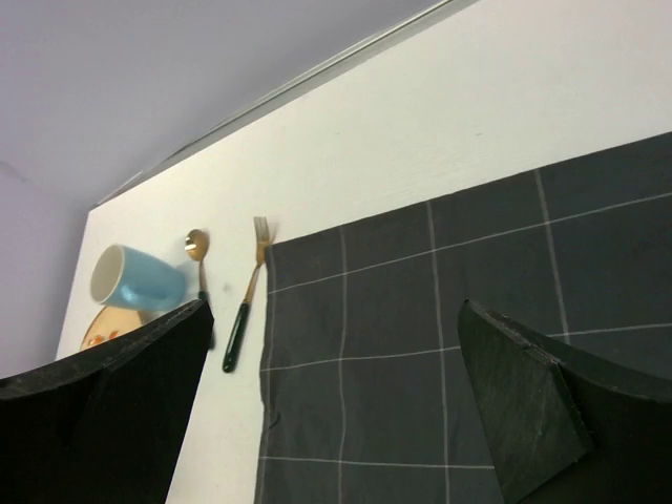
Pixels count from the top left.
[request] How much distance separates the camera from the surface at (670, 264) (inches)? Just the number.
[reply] 10.6
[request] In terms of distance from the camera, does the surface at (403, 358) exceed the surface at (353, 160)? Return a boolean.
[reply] false
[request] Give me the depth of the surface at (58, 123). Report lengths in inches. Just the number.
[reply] 26.9
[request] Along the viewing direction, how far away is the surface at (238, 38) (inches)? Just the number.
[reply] 21.0
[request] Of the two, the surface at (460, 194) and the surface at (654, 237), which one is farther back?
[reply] surface at (460, 194)
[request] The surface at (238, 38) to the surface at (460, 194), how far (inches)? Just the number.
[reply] 14.3
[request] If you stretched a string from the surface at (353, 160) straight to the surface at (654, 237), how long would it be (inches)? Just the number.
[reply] 11.5
